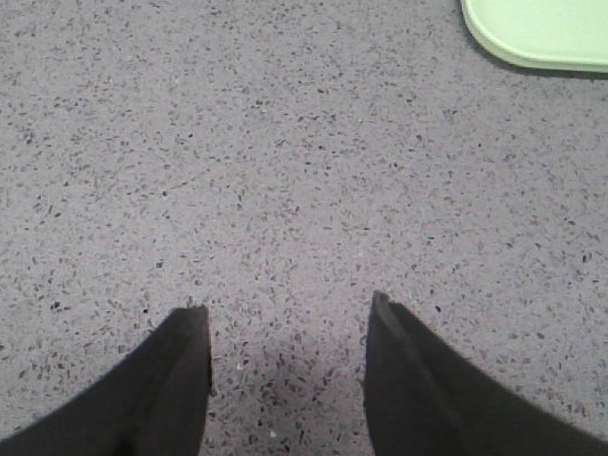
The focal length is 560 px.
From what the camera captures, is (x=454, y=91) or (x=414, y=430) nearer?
(x=414, y=430)

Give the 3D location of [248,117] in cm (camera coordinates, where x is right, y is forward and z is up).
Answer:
(-2.6, 26.1, 5.2)

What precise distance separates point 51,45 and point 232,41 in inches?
3.43

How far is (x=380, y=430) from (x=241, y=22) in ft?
0.78

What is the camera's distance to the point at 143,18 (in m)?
0.28

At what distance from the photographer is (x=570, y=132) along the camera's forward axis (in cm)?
28.1

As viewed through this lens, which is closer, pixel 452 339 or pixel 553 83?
pixel 452 339

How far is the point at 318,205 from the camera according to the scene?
0.24m

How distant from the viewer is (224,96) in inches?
10.43

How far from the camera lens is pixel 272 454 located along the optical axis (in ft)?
0.65

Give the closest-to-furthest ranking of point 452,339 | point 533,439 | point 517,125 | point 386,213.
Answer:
1. point 533,439
2. point 452,339
3. point 386,213
4. point 517,125

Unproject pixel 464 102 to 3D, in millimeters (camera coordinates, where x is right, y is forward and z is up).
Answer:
(80, 281, 63)

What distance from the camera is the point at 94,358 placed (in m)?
0.20

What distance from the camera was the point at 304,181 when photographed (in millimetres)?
248

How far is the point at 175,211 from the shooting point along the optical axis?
234 mm

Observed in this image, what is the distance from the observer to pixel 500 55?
0.29m

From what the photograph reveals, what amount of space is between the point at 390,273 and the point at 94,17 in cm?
19.4

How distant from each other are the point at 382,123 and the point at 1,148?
0.17 meters

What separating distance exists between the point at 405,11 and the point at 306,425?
22.2cm

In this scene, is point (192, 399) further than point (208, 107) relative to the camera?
No

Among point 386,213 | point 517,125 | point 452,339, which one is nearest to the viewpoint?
point 452,339

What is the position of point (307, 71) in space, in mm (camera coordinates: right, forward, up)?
(2, 278, 79)

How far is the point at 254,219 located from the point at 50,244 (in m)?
0.08
